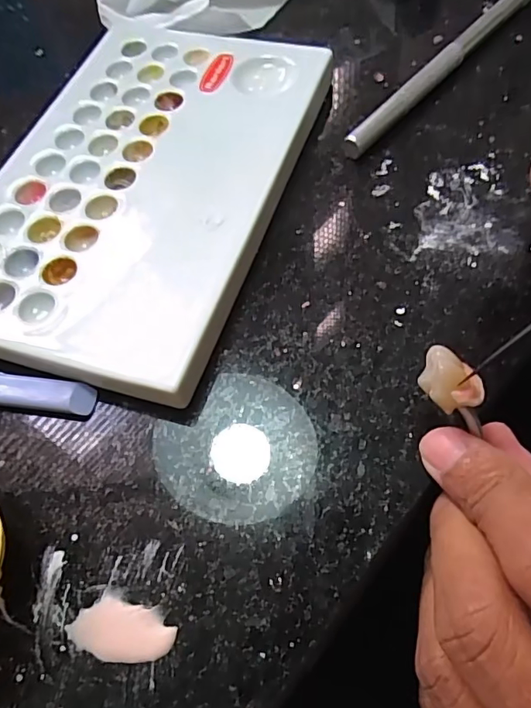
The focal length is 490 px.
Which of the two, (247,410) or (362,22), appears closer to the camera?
(247,410)

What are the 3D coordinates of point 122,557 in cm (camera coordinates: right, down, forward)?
(-3.5, 5.1, 11.7)

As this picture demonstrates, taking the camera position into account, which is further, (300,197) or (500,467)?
(300,197)

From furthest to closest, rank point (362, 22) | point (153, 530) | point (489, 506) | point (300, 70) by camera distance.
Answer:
point (362, 22) → point (300, 70) → point (153, 530) → point (489, 506)

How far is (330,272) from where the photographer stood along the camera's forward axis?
0.160m

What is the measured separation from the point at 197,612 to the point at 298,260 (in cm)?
10.9

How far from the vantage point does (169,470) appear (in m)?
0.129

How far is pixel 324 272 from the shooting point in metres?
0.161

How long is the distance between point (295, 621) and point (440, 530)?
40mm

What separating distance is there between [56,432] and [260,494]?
6.0 centimetres

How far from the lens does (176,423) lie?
0.136 metres

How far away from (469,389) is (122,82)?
17.8 centimetres

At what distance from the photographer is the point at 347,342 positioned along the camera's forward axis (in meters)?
0.145

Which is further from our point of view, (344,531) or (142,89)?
(142,89)

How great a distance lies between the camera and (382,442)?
127 mm

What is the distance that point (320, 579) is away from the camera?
109mm

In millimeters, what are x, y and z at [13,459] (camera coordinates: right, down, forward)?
(-68, 30, 135)

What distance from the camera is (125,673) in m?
0.103

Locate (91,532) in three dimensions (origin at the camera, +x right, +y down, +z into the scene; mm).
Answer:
(-44, 46, 122)

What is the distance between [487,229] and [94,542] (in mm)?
150

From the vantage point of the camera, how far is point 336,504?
0.119 metres

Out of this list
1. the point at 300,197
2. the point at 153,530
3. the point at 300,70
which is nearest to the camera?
the point at 153,530
